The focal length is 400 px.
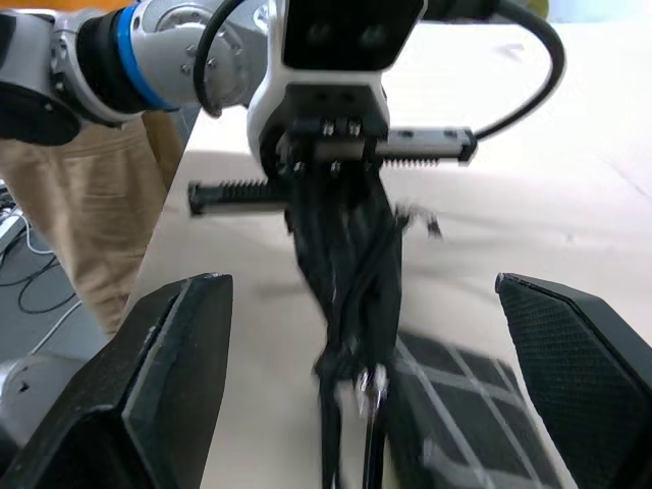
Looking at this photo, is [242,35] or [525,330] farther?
[242,35]

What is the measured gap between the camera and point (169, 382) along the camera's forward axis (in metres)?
0.06

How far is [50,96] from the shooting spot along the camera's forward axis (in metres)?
0.23

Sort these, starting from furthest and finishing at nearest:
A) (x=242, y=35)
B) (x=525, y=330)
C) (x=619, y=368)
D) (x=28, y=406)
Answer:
1. (x=28, y=406)
2. (x=242, y=35)
3. (x=525, y=330)
4. (x=619, y=368)

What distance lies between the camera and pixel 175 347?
0.209 ft

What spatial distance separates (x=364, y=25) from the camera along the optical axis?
0.413 feet

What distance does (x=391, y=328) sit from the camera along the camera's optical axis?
0.12m

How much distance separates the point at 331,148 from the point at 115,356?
0.11m

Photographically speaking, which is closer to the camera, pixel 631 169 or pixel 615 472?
pixel 615 472

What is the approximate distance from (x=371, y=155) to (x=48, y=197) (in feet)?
2.32

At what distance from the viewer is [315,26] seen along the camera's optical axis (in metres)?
0.13

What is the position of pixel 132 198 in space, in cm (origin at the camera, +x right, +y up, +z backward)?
(-33.5, 8.4, -71.4)

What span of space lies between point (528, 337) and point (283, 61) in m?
0.12

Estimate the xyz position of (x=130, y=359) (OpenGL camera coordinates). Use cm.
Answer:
(-2.9, -1.7, -6.0)

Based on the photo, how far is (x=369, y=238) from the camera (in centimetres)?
13.6

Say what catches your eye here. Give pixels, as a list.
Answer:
- pouch (458, 409)

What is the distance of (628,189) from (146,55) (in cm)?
36.5

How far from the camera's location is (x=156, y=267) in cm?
25.9
